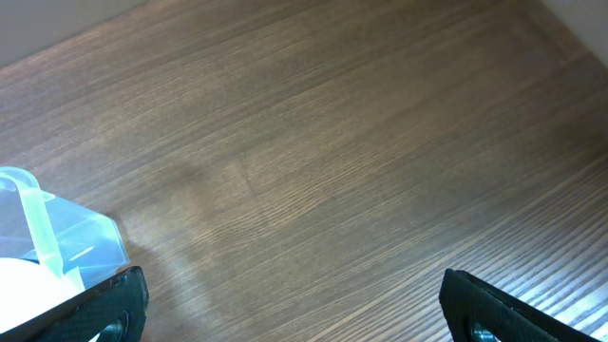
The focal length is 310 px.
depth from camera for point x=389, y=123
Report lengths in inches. 15
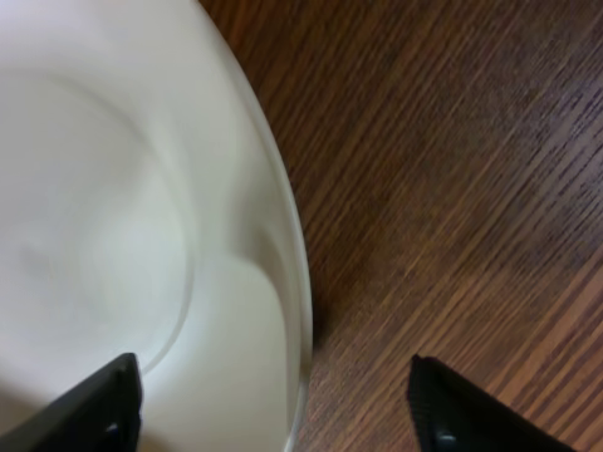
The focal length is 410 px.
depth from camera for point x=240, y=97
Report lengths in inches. 5
